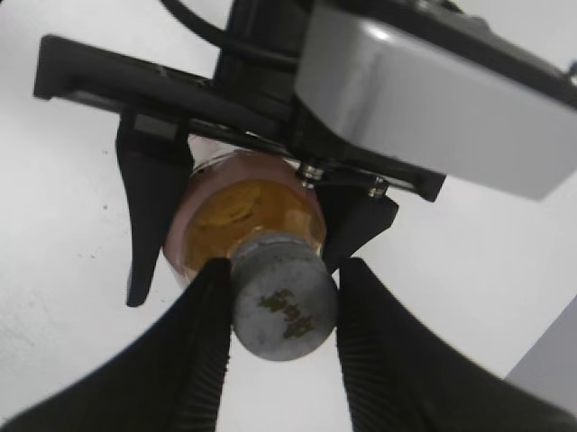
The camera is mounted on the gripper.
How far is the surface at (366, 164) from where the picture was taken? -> 16 cm.
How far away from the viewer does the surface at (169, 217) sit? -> 15 cm.
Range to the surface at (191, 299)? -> 9 cm.
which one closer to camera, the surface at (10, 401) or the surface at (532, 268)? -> The surface at (10, 401).
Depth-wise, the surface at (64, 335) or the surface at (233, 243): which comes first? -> The surface at (233, 243).
